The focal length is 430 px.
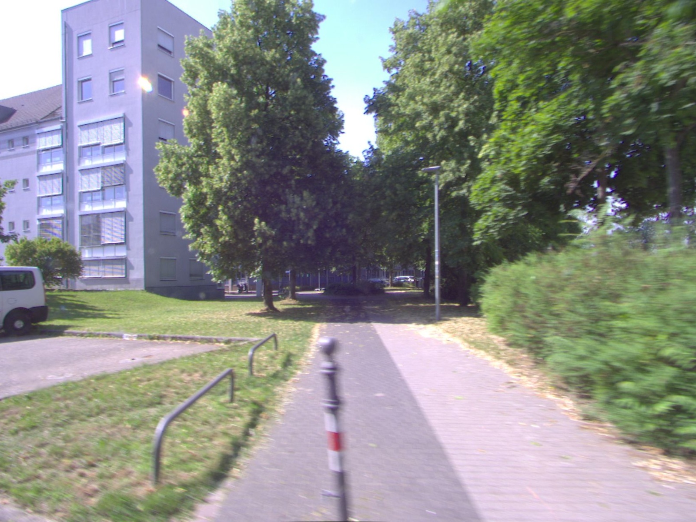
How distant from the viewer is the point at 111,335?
35.1 feet

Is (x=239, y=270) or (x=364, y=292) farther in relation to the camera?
(x=364, y=292)

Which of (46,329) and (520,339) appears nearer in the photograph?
(520,339)

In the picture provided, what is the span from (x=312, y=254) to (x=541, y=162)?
28.6ft

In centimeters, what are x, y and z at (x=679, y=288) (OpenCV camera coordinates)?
(326, 26, 432)

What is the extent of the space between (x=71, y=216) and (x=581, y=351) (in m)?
34.1

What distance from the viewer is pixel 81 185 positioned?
2981 cm

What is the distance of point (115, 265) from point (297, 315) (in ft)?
61.5

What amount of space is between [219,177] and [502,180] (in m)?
9.29

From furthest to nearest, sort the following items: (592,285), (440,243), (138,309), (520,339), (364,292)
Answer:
(364,292) > (138,309) > (440,243) > (520,339) > (592,285)

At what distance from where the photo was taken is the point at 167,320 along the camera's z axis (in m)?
13.9

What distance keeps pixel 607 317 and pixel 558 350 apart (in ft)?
2.60

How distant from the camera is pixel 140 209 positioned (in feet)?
91.6

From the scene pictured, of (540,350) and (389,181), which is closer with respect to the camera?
(540,350)

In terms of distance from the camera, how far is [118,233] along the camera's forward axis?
28483 mm

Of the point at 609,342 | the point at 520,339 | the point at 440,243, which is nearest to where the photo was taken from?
the point at 609,342

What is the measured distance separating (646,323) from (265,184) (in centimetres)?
1316

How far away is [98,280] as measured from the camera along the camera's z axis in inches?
1145

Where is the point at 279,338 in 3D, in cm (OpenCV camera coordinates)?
(-151, 163, 931)

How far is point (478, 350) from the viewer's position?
27.2 ft

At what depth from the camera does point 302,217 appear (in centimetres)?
1389

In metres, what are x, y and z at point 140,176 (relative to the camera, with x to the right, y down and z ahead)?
(-13.79, -5.41, 27.99)

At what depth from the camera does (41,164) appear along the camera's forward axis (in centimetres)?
3154
